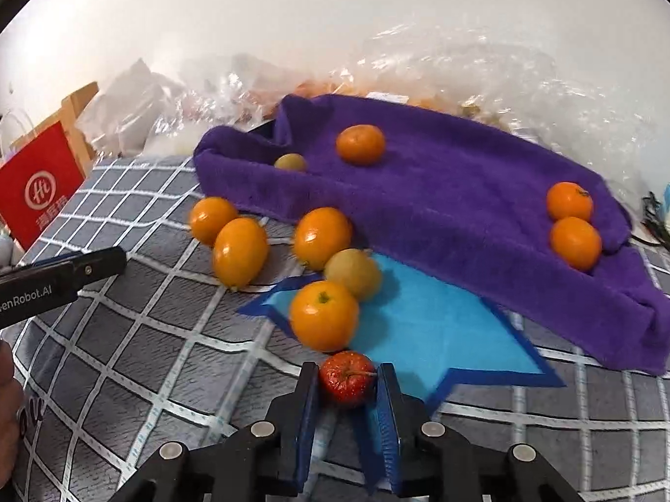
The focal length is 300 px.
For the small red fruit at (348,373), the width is 2.0 cm.
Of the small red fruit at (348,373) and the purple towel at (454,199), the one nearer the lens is the small red fruit.
